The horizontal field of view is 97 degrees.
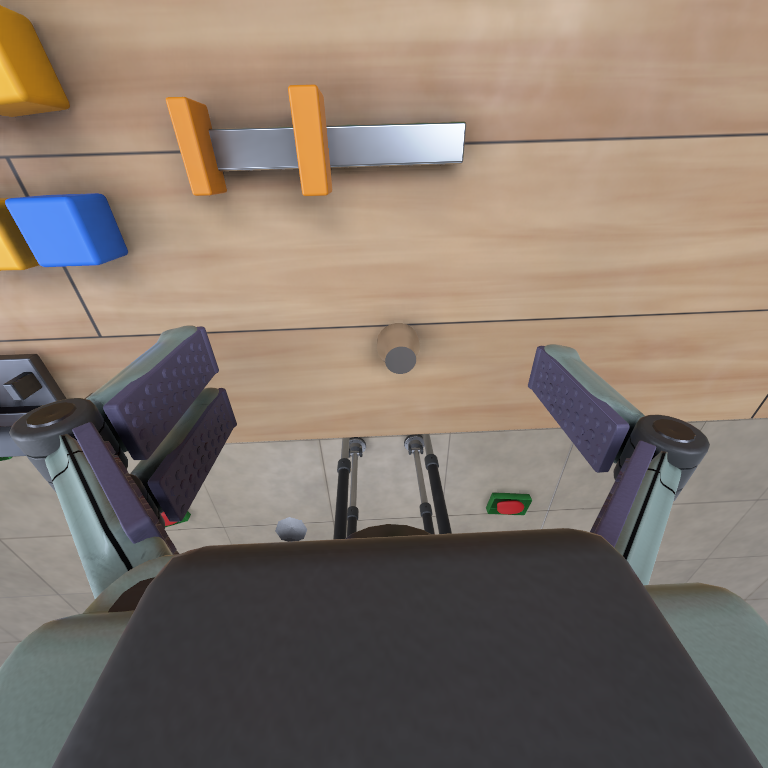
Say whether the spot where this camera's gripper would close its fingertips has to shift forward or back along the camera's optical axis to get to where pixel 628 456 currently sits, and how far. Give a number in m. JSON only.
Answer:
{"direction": "back", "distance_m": 0.042}

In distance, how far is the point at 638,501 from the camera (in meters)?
0.069

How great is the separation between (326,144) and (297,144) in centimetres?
2.6

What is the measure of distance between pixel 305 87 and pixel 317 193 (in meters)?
0.055

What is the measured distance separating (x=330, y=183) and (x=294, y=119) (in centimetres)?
4.4

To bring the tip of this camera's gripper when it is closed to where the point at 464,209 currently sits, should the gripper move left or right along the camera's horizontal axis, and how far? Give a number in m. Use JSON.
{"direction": "right", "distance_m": 0.072}

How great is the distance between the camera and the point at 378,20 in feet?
0.750

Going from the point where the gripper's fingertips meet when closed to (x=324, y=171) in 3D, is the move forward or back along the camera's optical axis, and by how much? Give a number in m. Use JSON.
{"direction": "forward", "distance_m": 0.091}

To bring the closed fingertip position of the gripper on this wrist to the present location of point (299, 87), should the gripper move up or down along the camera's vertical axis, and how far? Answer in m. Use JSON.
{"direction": "up", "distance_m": 0.171}

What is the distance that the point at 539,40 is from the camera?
0.237 m

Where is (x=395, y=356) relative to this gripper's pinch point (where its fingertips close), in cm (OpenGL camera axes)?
(1.3, 2.1, -18.9)

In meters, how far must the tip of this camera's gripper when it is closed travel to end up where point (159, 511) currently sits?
0.085

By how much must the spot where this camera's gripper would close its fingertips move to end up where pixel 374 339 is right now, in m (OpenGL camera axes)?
(-0.008, 0.042, -0.223)

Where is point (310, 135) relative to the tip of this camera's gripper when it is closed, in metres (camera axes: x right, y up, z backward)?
(-0.044, 0.152, -0.081)

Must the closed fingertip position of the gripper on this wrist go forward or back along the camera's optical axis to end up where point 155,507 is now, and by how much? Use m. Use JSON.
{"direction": "back", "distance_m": 0.034}

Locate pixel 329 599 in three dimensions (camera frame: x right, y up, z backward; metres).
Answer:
(-0.003, -0.012, -0.019)

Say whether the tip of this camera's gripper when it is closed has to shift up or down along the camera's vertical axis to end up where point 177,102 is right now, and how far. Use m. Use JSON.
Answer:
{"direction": "up", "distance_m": 0.174}

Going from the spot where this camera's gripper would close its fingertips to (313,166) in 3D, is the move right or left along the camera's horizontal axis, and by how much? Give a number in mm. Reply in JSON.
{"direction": "left", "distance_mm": 44}

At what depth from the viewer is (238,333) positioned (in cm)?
34.6

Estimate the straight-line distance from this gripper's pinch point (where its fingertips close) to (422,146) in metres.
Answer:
0.212
